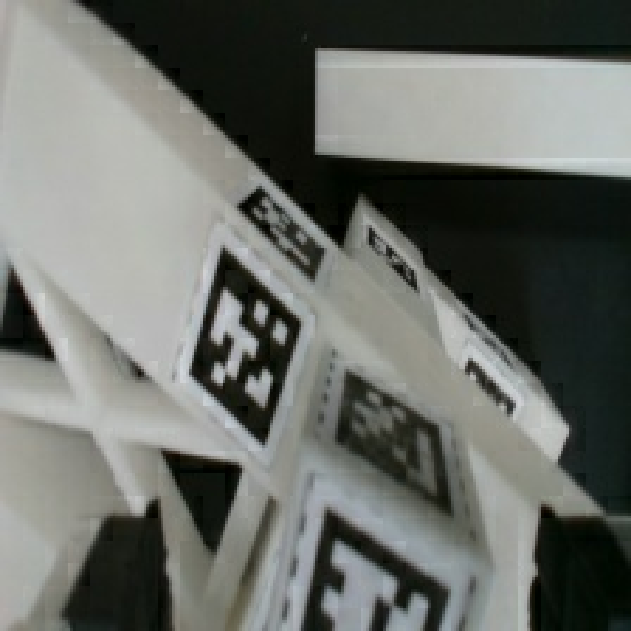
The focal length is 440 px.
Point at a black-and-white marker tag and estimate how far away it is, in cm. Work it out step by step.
Location: (246, 342)
Opposite edges: (190, 329), (304, 360)
Apparent size = √((304 - 190)² + (360 - 329)²) = 118 px
Physical size ≈ 2.5 cm
Distance from the camera = focal length × physical size / apparent size = 440 × 2.5 / 118 = 9.3 cm
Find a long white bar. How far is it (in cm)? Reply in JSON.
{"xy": [483, 111], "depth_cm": 14.8}
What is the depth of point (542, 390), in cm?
17.5
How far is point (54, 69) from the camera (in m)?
0.091
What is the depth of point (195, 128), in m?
0.104
